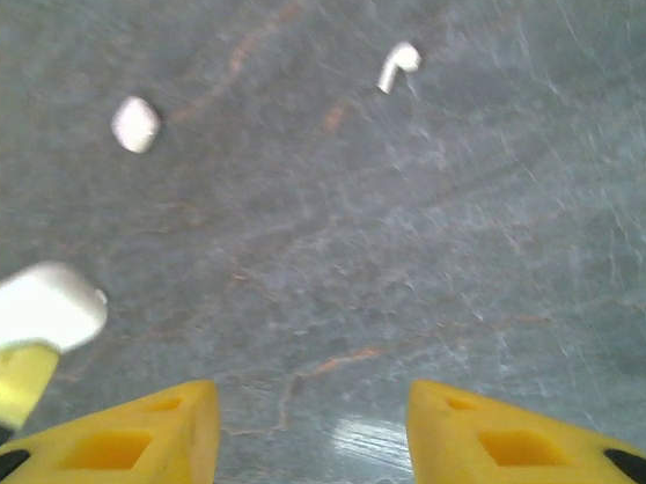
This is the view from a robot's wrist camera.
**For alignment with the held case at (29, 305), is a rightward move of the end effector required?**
No

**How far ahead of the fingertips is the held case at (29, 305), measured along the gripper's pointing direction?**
The held case at (29, 305): 3.5 in.

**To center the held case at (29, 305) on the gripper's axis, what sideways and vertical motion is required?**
Shift 4.7 in left and 1.6 in down.

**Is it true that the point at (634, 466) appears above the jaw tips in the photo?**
No.

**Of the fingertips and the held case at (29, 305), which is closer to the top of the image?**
The held case at (29, 305) is nearer the top of the image than the fingertips.

